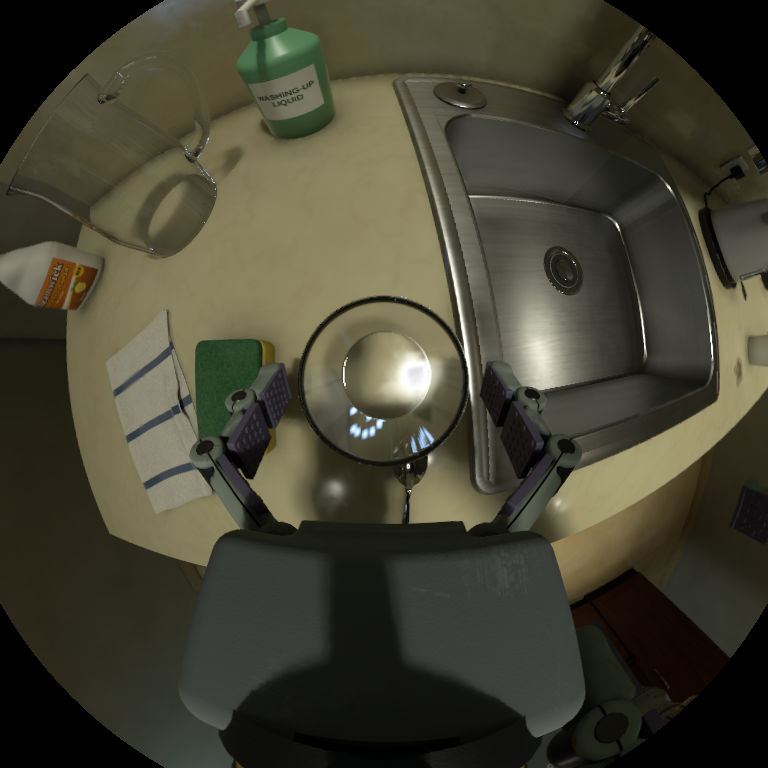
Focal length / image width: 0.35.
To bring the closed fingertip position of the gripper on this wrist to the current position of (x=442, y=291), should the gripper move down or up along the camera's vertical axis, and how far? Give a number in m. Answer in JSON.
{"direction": "up", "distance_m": 0.072}

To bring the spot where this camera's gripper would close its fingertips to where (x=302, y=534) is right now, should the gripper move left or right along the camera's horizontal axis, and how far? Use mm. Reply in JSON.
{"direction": "left", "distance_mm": 18}

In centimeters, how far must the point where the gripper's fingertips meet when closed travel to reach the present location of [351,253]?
12.6

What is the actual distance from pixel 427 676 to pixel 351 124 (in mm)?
370

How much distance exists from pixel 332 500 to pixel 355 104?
1.417 feet

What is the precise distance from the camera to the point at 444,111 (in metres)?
0.183

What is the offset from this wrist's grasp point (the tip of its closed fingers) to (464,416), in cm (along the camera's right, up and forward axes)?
(6.6, -3.0, 7.2)

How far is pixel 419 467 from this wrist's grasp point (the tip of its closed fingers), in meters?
0.104

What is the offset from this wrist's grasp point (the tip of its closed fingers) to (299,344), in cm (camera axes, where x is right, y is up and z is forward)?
(-7.0, 2.9, 7.0)

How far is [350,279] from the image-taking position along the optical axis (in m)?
0.205

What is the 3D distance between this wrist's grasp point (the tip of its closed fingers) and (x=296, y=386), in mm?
103

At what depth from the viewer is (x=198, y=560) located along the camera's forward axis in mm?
234

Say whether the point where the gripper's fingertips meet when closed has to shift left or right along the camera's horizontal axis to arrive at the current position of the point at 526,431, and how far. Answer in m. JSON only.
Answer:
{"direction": "right", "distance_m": 0.054}

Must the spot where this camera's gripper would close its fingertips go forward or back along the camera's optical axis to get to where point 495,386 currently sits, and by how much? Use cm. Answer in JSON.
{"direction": "back", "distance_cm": 1.8}

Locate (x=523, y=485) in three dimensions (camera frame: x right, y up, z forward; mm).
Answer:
(43, -31, 70)

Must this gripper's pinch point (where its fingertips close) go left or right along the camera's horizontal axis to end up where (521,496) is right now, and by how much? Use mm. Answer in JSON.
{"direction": "right", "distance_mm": 40}

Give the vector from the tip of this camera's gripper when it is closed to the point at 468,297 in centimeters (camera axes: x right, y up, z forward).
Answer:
(6.8, 6.7, 6.1)

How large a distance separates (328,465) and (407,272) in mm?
174

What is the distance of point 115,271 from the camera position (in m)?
0.207

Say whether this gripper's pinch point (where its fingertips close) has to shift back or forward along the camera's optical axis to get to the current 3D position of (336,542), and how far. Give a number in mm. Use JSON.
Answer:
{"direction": "back", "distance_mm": 92}
